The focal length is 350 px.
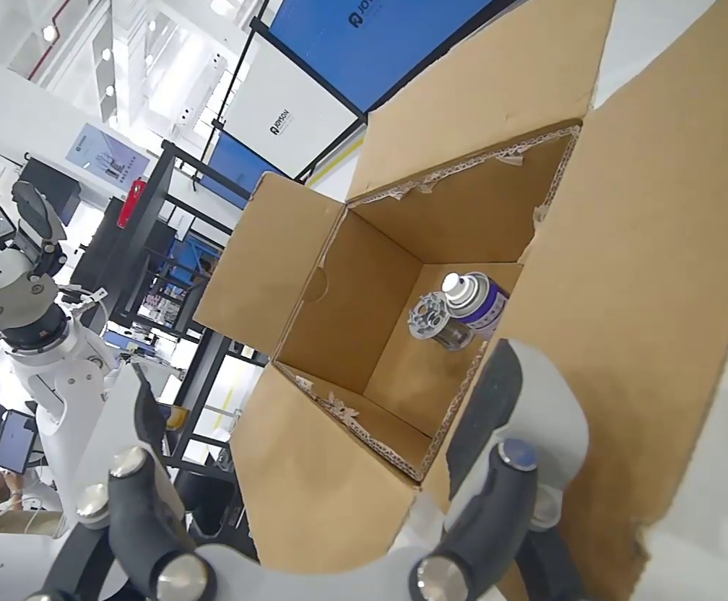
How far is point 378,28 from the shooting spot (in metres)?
2.36

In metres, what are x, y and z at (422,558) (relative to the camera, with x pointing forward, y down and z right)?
(0.058, 0.046, 0.010)

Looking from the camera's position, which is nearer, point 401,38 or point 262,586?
point 262,586

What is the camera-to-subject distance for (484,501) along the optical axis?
70 millimetres

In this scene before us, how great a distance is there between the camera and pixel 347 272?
50.9cm

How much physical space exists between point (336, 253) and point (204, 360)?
746 mm

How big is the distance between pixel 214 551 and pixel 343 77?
3.26m

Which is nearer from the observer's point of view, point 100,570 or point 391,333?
point 100,570

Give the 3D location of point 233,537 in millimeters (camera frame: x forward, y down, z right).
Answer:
(1340, 1011, -549)

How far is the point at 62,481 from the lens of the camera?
365mm

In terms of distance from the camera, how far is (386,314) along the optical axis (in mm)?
534

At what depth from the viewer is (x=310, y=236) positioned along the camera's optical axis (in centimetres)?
50.2

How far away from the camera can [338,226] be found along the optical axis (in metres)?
0.50

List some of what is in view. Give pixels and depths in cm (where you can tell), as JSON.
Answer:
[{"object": "can", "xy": [471, 300]}, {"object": "jar", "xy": [430, 320]}, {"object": "box", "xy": [339, 468], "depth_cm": 24.4}]

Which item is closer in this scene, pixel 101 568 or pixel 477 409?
pixel 101 568

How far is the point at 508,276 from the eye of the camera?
0.42 metres

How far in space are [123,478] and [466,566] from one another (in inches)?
2.82

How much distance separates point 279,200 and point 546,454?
483mm
